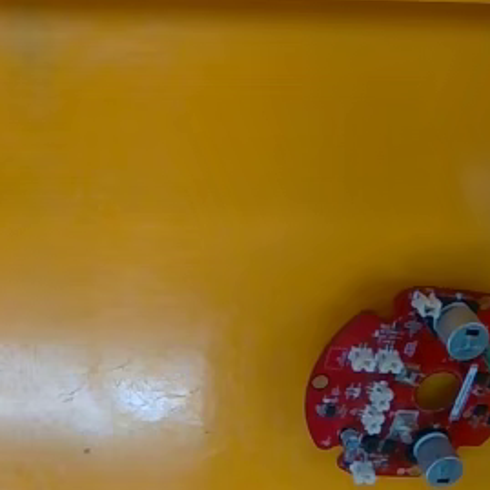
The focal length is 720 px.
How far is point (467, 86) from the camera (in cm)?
24.3
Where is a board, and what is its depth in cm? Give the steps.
Position in the image: (421, 385)
Endpoints: (347, 468), (488, 292)
Apparent size = sqrt((488 - 347)^2 + (468 - 292)^2) = 226 px
Real size: about 9.1 cm
Depth = focal length * real size / apparent size = 720 * 9.1 / 226 = 29.0 cm
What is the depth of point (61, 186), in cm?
25.4
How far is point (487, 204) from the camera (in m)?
0.260
